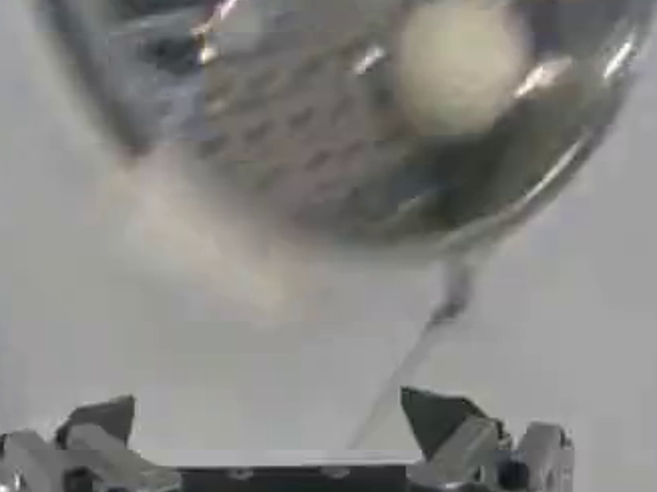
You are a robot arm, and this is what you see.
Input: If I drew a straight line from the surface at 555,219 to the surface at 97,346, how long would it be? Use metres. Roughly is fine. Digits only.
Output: 0.43
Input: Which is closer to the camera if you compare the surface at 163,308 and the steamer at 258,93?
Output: steamer at 258,93
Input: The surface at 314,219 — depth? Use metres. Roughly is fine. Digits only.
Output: 0.28
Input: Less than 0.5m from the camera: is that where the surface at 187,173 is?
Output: yep
